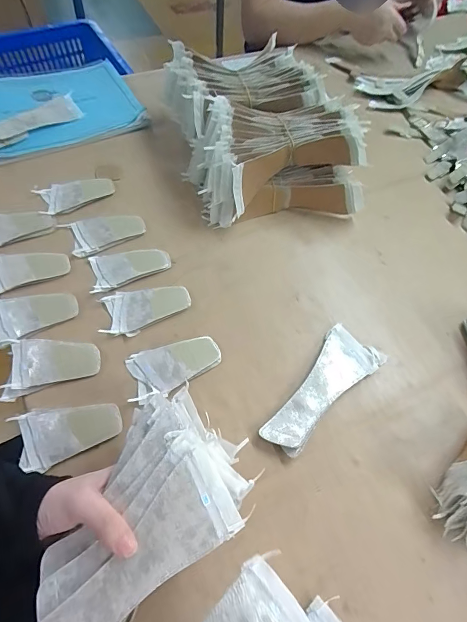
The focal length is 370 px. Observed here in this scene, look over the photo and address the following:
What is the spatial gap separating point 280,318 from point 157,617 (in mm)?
309

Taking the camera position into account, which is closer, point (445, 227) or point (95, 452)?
point (95, 452)

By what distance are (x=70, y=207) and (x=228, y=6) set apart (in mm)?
1798

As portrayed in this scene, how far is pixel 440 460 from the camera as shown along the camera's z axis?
1.238ft

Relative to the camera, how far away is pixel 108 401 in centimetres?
38.6

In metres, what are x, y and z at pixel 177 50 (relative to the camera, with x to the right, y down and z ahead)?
(-0.082, -0.378, 0.534)

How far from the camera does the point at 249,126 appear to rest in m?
0.480

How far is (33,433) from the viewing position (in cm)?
36.4

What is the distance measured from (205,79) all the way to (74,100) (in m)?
0.242

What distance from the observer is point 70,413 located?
37.3cm

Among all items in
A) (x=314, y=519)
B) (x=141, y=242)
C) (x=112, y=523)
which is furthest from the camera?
(x=141, y=242)

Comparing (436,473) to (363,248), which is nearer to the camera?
(436,473)

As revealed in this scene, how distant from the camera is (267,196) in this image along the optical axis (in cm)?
51.5

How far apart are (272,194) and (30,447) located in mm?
421

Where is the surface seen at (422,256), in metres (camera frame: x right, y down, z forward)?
(0.265, -0.077, 0.516)

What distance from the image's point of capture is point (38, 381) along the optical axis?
38.7 cm

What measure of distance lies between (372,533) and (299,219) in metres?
0.391

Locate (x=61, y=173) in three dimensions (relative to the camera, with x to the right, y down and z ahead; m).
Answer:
(-0.255, -0.203, 0.543)

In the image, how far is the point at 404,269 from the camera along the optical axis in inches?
19.78

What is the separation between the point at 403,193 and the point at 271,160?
0.751 feet

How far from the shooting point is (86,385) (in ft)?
1.293

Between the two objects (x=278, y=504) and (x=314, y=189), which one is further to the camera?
(x=314, y=189)

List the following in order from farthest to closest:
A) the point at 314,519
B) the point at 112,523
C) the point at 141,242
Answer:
the point at 141,242 > the point at 314,519 > the point at 112,523
